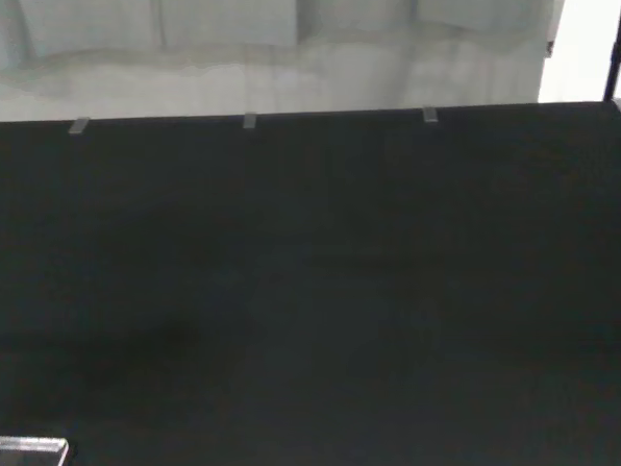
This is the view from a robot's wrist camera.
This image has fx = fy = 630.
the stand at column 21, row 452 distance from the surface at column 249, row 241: 321mm
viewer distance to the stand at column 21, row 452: 542mm
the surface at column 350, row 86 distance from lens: 1258mm
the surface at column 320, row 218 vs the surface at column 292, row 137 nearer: The surface at column 320, row 218
